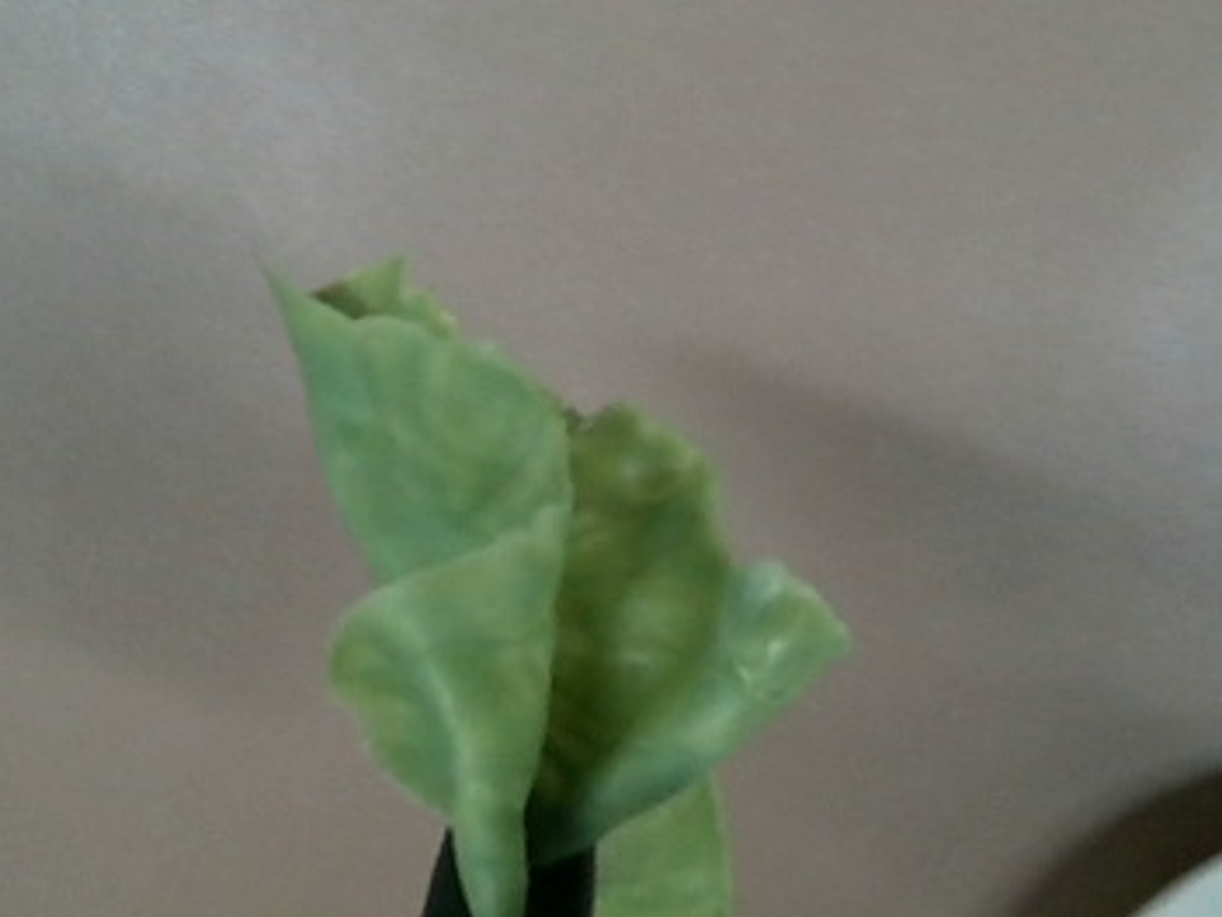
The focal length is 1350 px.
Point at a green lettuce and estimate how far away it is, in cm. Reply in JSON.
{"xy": [560, 651], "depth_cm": 14.3}
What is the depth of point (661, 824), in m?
0.148
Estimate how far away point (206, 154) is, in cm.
33.0
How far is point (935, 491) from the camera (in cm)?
33.4
